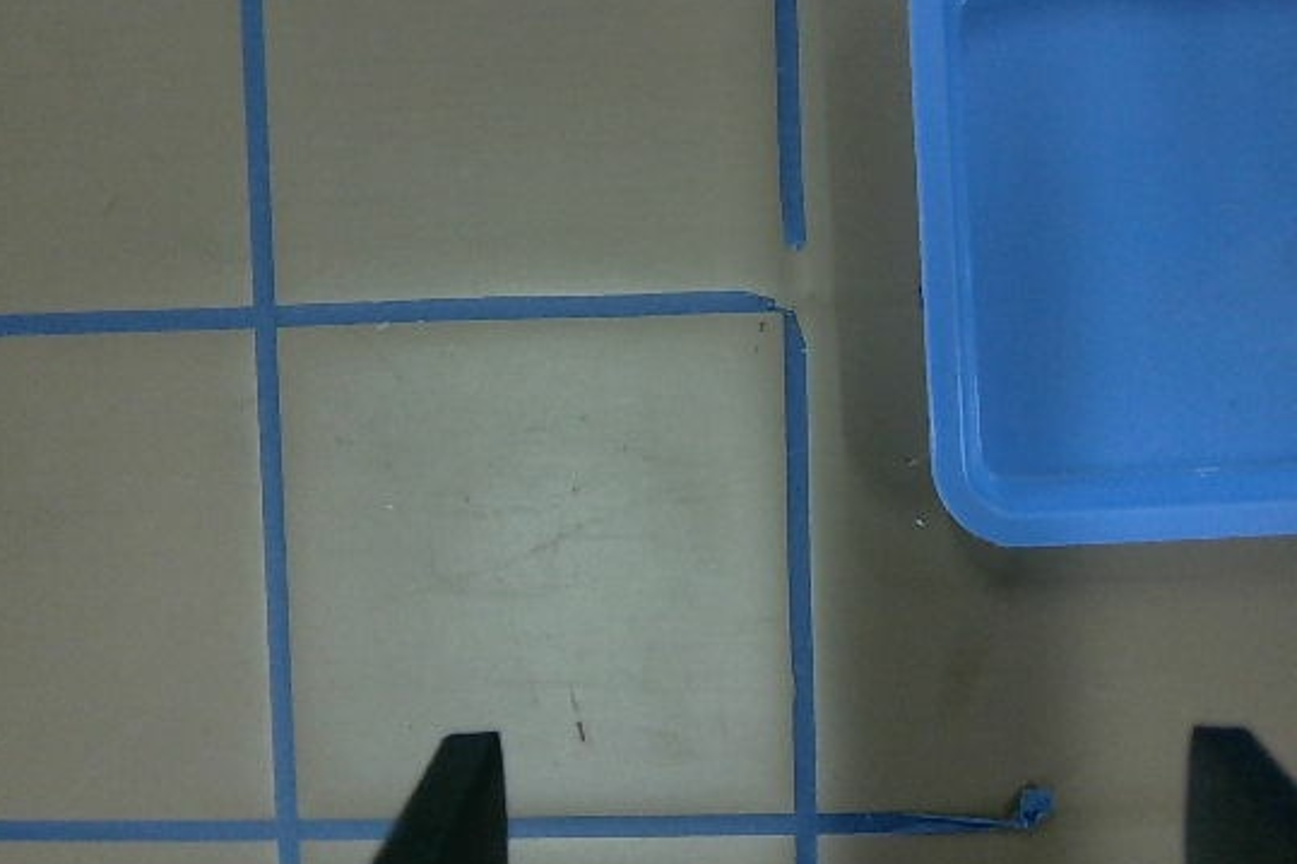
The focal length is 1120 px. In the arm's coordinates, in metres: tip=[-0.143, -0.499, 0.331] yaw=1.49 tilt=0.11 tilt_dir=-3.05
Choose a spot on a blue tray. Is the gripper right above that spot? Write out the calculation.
Blue tray: pixel (1226, 121)
Spot straight below the gripper: (813, 462)
Gap right in the picture ~ 0.185 m
Gap up in the picture ~ 0.147 m
Picture right, in the arm's axes = (cos(yaw), sin(yaw)) = (cos(1.49), sin(1.49)) = (0.081, 0.997)
Picture up, in the arm's axes = (-sin(yaw), cos(yaw)) = (-0.997, 0.081)
Move = gap right * picture right + gap up * picture up = 0.185 * (0.081, 0.997) + 0.147 * (-0.997, 0.081) = (-0.132, 0.196) m
New position = tip + move = (-0.143, -0.499) + (-0.132, 0.196) = (-0.275, -0.303) m
Distance to move = sqrt((-0.132)**2 + 0.196**2) = 0.236 m
Lined up (within 0.02 m)? 0.236 >= 0.02, so no
